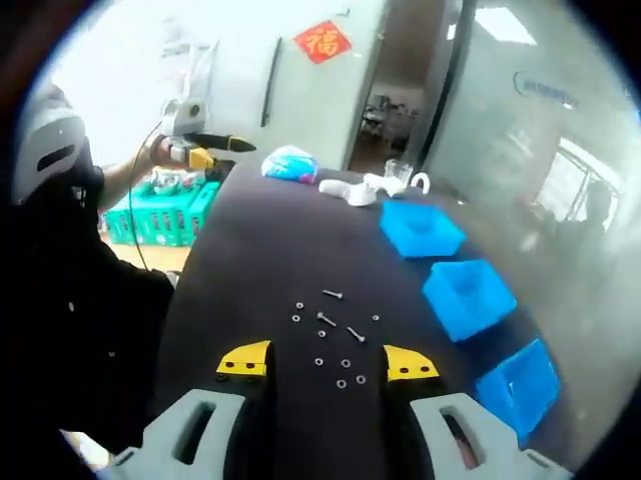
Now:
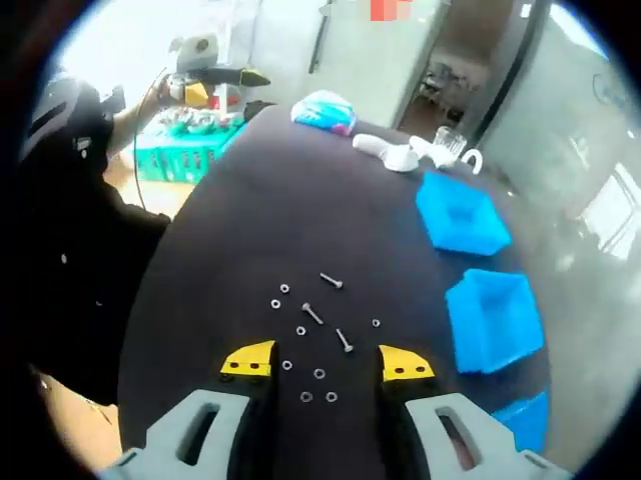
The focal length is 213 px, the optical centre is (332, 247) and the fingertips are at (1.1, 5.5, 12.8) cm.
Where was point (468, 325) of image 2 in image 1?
[448, 306]
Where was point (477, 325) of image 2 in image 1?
[455, 304]
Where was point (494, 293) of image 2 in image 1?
[461, 277]
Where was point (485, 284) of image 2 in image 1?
[452, 272]
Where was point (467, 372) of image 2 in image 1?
[458, 340]
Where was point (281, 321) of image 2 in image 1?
[304, 330]
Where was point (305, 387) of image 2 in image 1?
[337, 376]
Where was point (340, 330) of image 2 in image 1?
[351, 327]
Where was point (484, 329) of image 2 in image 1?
[462, 305]
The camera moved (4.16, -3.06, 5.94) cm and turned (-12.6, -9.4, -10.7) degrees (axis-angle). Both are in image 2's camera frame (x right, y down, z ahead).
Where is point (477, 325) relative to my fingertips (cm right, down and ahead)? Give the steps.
In image 1: (455, 304)
Lens distortion: too large to triangulate
Estimated depth: about 17.6 cm
Right of the camera: about 15.3 cm
Down from the camera: about 8.3 cm
From the fingertips = (right, down, depth) - fingertips = (15.3, 8.3, 17.6) - (1.1, 5.5, 12.8) = (14.2, 2.8, 4.8) cm
If I closed now, would that point be between the fingertips? no
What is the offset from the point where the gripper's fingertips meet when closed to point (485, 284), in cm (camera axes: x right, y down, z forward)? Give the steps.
In image 1: (452, 272)
Lens distortion: significant, but it mostly cancels in the depth
Without the rotation = (452, 272) rotated by (12.6, 9.4, 10.7) degrees = (498, 253)
Parallax in y = 253 - 284 = -31 px
Pixels from centre = 253 - 247 = 6 px
Depth = (focal length * move down - pixels from centre * move ahead) / parallax = (213 * (-3.06) - 6 * 5.94) / (-31) = (-651.78 - 35.64) / (-31) = -687.42 / (-31) = 22.2 cm
Right of the camera: about 19.9 cm
Down from the camera: about 4.9 cm
From the fingertips = (right, down, depth) - fingertips = (19.9, 4.9, 22.2) - (1.1, 5.5, 12.8) = (18.8, -0.6, 9.4) cm
If I closed now, would that point be between the fingertips? no
